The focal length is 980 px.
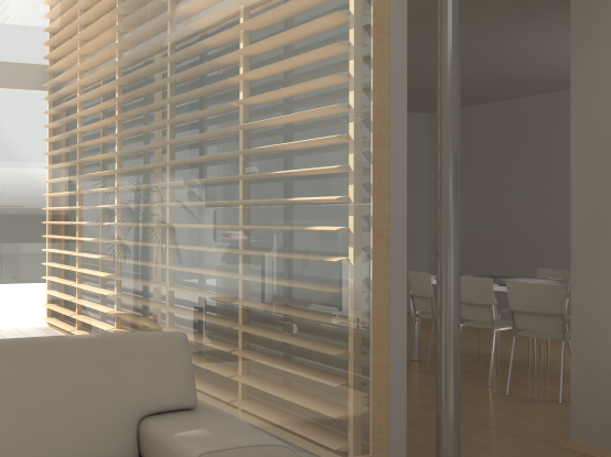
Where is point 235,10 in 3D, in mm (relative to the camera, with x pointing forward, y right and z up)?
(4444, -320, 999)

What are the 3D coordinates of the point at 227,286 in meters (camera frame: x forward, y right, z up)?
(4.44, -0.35, -0.26)

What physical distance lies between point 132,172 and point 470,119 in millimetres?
8824

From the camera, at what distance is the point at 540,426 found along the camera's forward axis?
5.96 meters

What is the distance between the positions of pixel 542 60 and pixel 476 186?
3666 mm

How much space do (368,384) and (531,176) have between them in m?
7.21

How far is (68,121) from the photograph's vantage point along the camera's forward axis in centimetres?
411

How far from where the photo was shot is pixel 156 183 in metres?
4.28

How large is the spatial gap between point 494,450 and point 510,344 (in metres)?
4.66

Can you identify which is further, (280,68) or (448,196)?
(448,196)

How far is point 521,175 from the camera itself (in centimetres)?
1163

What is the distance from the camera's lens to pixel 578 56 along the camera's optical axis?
5.35m

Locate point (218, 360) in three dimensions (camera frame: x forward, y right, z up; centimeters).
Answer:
(443, -39, -60)

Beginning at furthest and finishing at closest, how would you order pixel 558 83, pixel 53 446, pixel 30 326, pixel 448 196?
1. pixel 558 83
2. pixel 448 196
3. pixel 30 326
4. pixel 53 446

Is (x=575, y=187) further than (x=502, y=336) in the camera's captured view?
No

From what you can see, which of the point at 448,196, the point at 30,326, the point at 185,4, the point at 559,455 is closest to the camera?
the point at 30,326

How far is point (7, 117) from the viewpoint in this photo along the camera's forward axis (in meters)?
3.99

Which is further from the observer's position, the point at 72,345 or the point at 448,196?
the point at 448,196

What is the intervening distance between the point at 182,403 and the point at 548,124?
862 cm

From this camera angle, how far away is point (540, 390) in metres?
7.23

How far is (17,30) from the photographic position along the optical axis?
4.00m

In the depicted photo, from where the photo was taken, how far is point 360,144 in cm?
475

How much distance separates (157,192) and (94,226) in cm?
32
